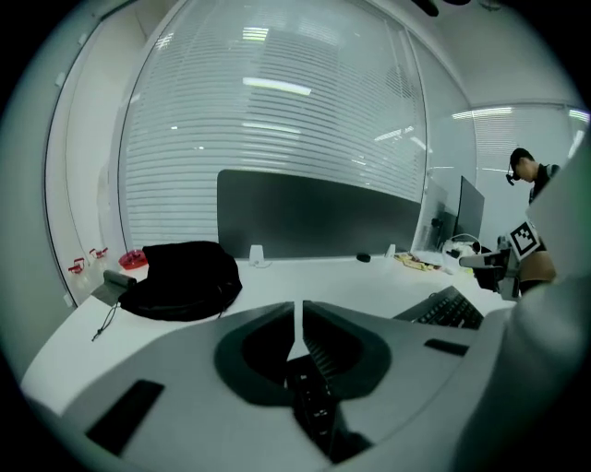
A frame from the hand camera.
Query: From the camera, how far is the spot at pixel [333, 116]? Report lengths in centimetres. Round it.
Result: 36 centimetres
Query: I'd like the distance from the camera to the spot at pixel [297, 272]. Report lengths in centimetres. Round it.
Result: 37 centimetres
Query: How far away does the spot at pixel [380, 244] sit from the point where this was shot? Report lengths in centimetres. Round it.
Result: 50 centimetres
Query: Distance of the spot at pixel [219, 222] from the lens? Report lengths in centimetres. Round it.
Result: 34 centimetres
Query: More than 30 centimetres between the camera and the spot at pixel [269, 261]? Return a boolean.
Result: true
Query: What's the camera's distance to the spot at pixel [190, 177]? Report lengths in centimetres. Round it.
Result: 31 centimetres
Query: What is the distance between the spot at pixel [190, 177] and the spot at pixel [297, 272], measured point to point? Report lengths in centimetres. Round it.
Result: 39 centimetres
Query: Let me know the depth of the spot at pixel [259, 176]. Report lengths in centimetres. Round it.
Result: 33 centimetres
